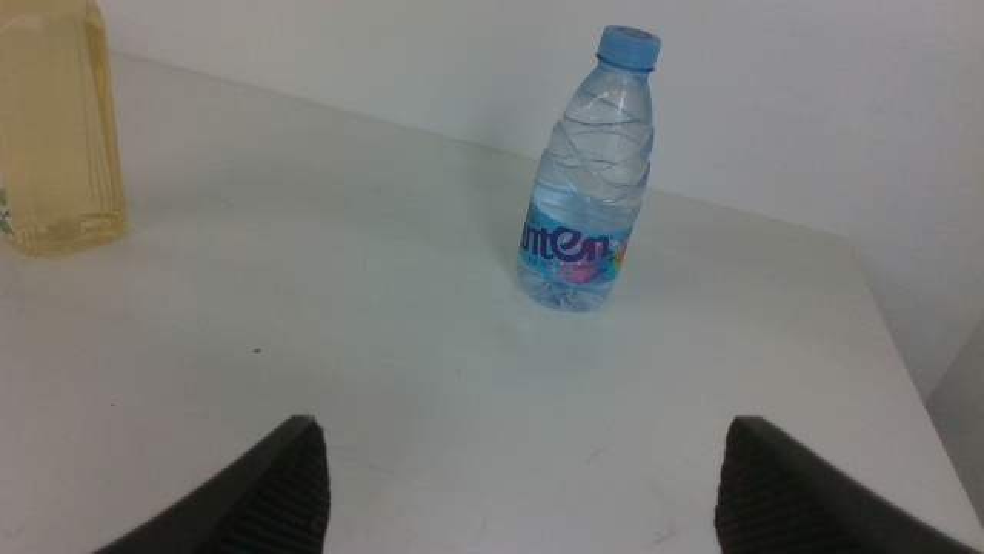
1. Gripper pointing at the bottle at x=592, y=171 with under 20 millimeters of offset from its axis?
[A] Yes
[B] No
B
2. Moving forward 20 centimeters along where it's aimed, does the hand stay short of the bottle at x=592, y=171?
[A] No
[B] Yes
B
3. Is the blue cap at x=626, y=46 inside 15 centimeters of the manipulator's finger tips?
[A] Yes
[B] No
B
